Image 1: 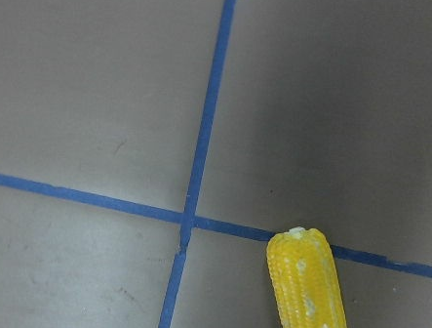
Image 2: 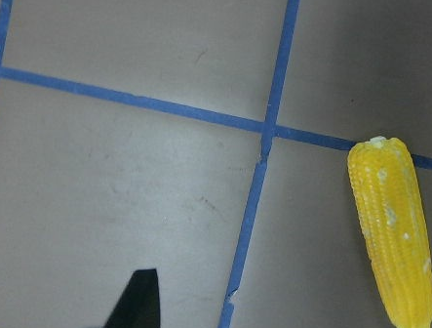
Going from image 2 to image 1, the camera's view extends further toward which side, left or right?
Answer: Right.
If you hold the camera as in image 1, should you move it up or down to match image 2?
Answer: Down.
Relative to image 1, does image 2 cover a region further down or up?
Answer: Down.
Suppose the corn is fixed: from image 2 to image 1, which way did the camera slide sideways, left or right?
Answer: Right.
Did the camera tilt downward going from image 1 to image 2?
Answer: Yes.
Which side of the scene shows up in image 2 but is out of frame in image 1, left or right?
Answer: Left.
